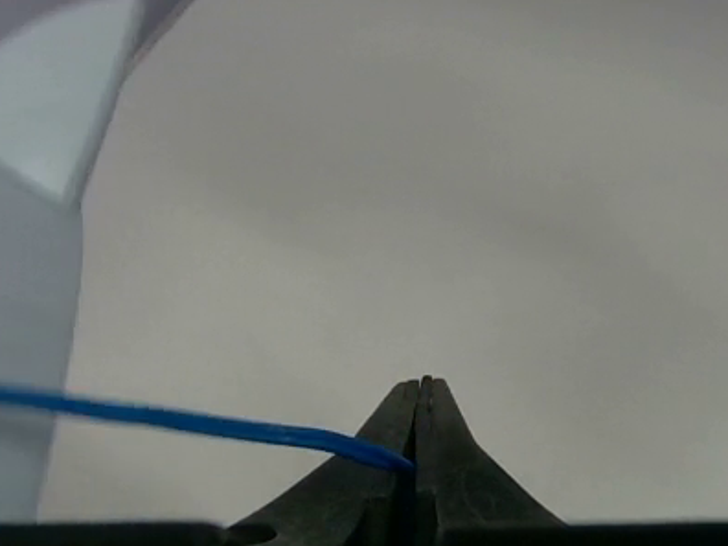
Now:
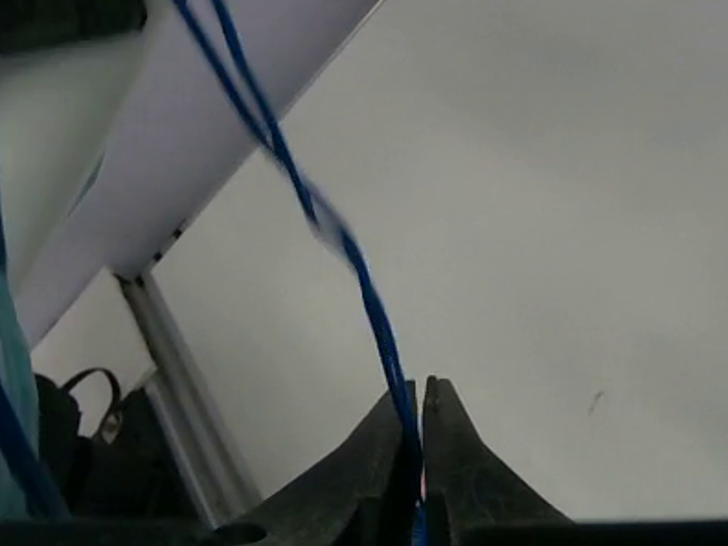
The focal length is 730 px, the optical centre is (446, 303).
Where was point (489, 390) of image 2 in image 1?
[247, 486]
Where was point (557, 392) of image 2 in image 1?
hidden
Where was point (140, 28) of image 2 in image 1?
moved
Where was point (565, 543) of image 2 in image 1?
on the gripper
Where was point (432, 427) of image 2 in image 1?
on the gripper
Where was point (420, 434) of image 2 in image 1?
on the gripper
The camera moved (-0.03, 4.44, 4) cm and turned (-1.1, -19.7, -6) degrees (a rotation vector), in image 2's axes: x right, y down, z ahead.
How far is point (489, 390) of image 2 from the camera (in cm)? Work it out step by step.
Same point in image 1: (247, 486)
Lens distortion: small
Corrected for the turn = (247, 486) rotated by (1.1, 19.7, 6) degrees = (486, 457)
Shift in y = 457 - 390 = 67 px
Pixels from centre = 457 - 303 = 154 px
Depth = (focal length * move down - pixels from centre * move ahead) / shift = (730 * 4.44 - 154 * 4) / 67 = (3241.2 - 616) / 67 = 2625.2 / 67 = 39.2 cm
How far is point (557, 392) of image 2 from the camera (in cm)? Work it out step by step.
Same point in image 1: hidden, so can't triangulate
Depth by eye: about 37.0 cm
